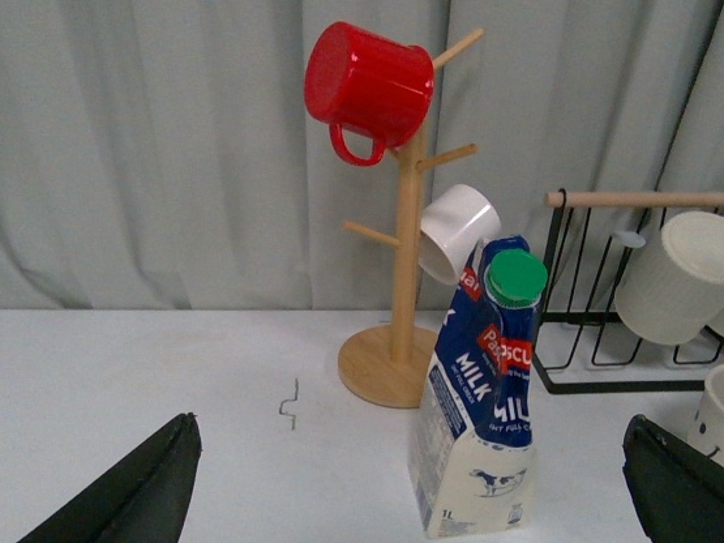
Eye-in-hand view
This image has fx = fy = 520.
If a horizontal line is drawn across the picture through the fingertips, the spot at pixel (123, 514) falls below it.
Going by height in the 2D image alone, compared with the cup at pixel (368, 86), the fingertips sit lower.
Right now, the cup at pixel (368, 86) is 0.295 meters from the gripper tips.
